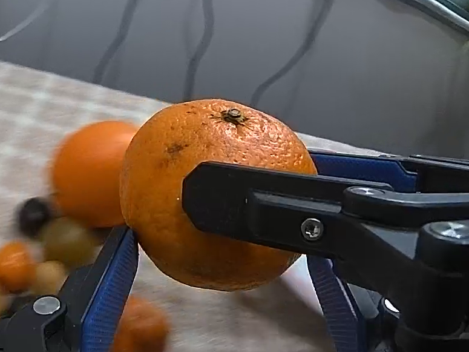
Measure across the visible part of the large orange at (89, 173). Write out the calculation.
Real size ≈ 6.0 cm
Edges: (82, 223), (97, 122)
Size in pixels = √((97 - 82)² + (223 - 122)²) = 102 px
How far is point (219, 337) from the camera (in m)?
0.190
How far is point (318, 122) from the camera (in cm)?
62.5
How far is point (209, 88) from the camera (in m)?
0.568
